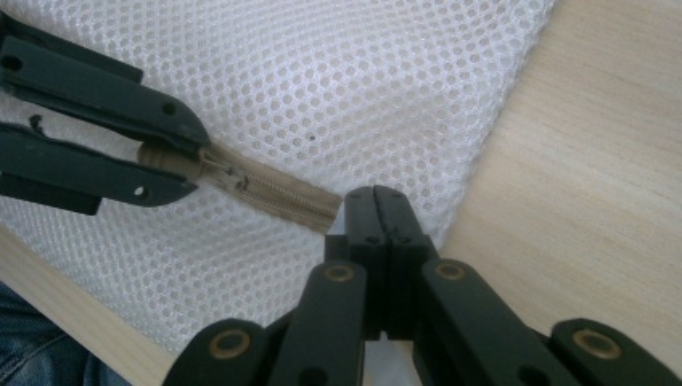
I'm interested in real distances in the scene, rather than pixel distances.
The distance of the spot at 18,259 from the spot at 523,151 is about 21 centimeters.
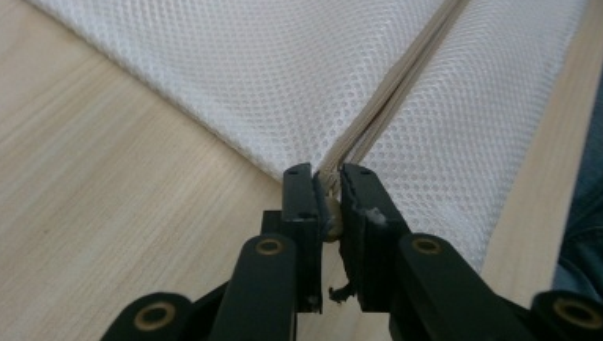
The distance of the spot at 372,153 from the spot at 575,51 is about 18 centimeters.
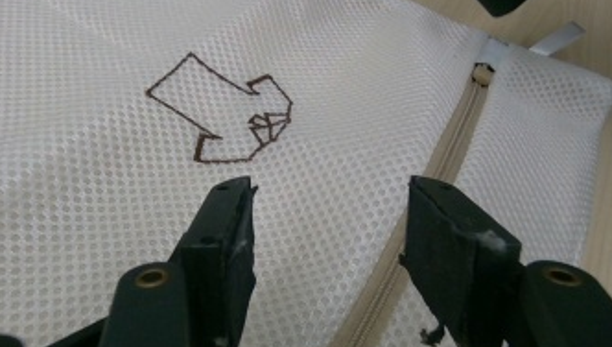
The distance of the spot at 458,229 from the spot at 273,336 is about 9 centimeters.
